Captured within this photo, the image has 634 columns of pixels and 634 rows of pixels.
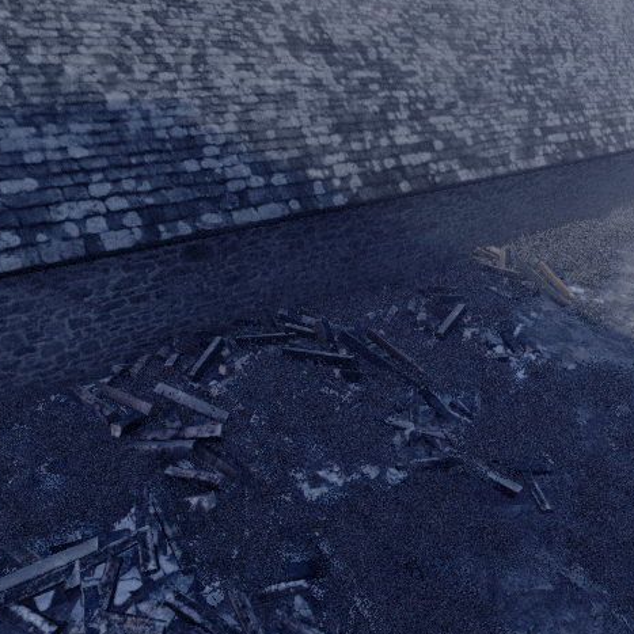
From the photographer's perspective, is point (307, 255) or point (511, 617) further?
point (307, 255)

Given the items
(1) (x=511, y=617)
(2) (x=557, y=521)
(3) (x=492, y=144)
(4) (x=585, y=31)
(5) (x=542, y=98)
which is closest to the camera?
(1) (x=511, y=617)

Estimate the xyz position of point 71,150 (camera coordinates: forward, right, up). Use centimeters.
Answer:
(738, -419, 280)

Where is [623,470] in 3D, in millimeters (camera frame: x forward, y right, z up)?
(7461, 5091, -2606)

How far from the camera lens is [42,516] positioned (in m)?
5.74

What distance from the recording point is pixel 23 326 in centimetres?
706

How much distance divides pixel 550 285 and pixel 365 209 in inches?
275

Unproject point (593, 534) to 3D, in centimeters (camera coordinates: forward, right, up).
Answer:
(653, 411, -327)

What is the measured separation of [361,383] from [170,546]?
488 centimetres

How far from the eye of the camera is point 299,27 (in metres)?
10.9

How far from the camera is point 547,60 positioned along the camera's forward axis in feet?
52.6

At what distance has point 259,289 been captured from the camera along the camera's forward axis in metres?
9.91

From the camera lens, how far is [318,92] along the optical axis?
413 inches

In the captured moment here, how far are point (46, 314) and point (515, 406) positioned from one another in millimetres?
8856

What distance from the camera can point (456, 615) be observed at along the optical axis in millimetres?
5270

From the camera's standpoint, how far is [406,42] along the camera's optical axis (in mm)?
12761

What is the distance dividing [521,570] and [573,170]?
1397cm

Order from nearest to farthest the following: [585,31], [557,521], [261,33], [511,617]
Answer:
1. [511,617]
2. [557,521]
3. [261,33]
4. [585,31]

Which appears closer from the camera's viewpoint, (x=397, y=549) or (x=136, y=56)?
(x=397, y=549)

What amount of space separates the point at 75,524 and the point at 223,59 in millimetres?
9215

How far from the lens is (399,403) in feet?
27.8

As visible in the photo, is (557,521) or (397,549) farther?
(557,521)

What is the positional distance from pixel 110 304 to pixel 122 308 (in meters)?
0.25
